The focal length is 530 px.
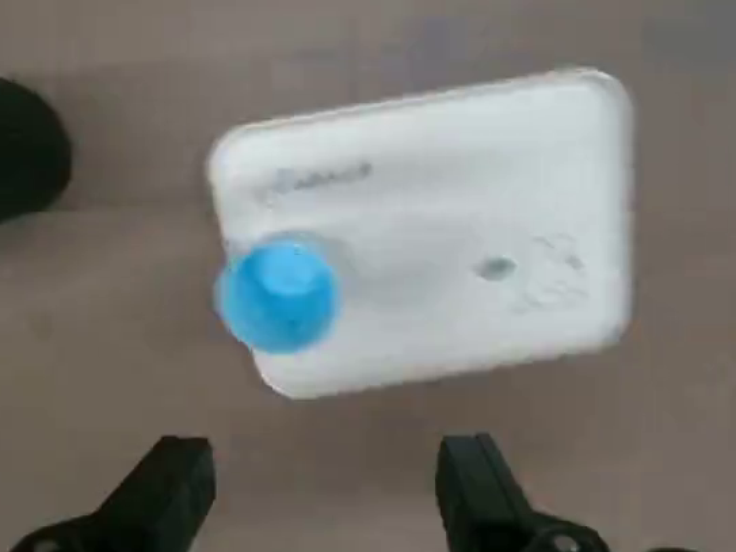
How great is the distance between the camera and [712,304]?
0.45m

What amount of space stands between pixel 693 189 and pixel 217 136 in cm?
37.0

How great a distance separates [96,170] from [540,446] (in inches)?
17.21

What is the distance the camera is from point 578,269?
1.405 ft

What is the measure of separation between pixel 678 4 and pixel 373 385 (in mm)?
366

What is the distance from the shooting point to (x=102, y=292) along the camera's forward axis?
0.41 m

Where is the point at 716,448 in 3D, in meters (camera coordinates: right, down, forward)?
(0.329, 0.163, 0.491)

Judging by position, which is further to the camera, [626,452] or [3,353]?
[626,452]

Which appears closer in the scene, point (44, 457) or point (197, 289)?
point (197, 289)

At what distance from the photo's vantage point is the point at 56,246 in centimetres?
39.6

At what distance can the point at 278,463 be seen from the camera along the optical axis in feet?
1.53

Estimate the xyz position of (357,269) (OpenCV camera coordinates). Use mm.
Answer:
(-9, -5, 416)

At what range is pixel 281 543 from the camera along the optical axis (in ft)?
1.61

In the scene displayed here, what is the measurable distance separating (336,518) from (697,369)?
1.161 feet

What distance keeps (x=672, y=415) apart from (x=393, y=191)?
1.089ft

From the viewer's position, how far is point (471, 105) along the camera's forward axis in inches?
15.09

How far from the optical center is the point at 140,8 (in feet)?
1.16

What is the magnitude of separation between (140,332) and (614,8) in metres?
0.43

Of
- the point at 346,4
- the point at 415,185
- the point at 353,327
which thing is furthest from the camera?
the point at 353,327

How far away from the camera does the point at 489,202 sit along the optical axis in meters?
0.41

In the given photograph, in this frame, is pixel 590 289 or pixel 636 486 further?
pixel 636 486

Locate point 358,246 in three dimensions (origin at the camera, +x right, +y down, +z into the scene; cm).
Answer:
(-0.8, -2.3, 41.1)

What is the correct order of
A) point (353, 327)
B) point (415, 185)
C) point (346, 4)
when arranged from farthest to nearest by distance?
point (353, 327) → point (415, 185) → point (346, 4)
